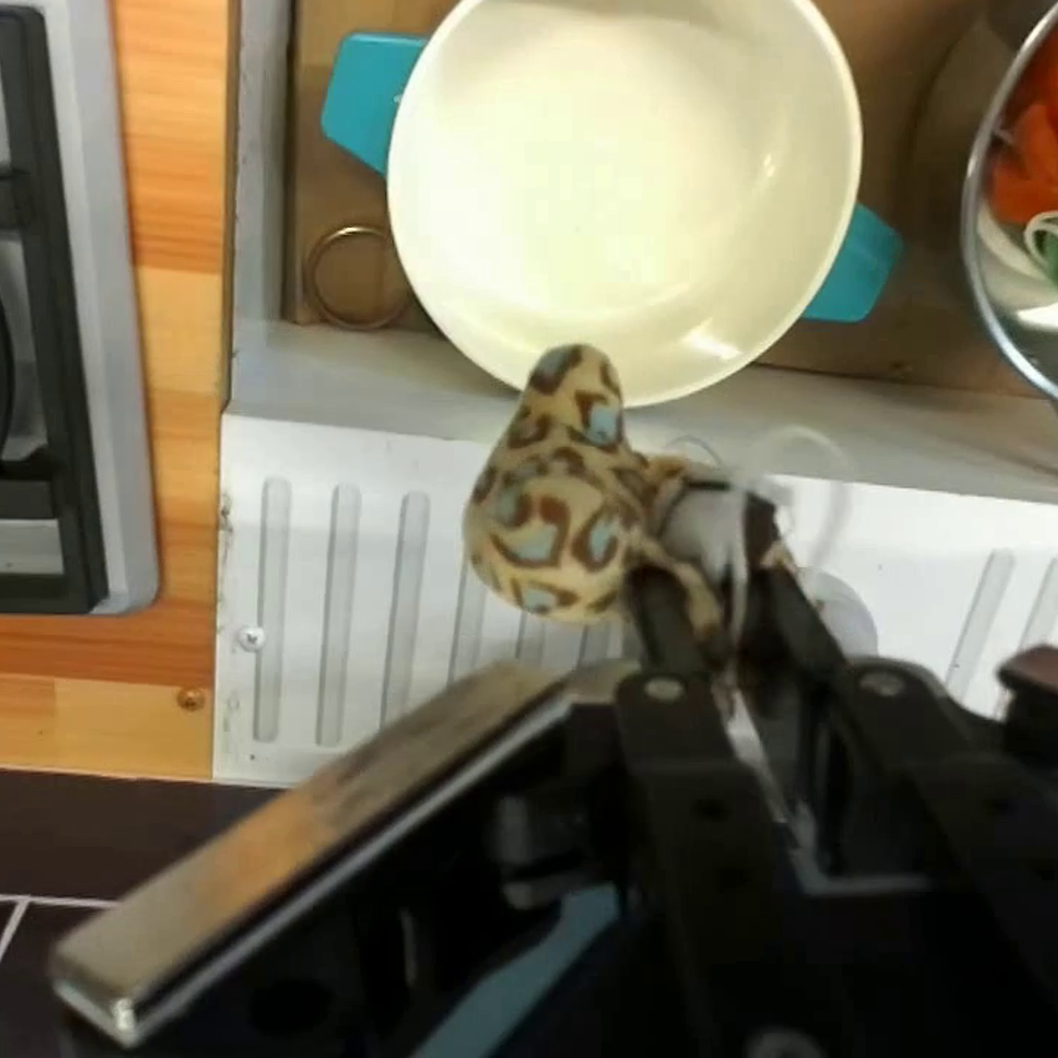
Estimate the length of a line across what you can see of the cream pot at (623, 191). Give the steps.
Actual size ≈ 12.4 cm
Edge pixels: (387, 203), (854, 203)
Size in pixels = 854 − 387 = 467 px
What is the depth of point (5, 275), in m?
0.236
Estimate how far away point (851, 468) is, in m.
0.294
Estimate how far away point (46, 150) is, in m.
0.224
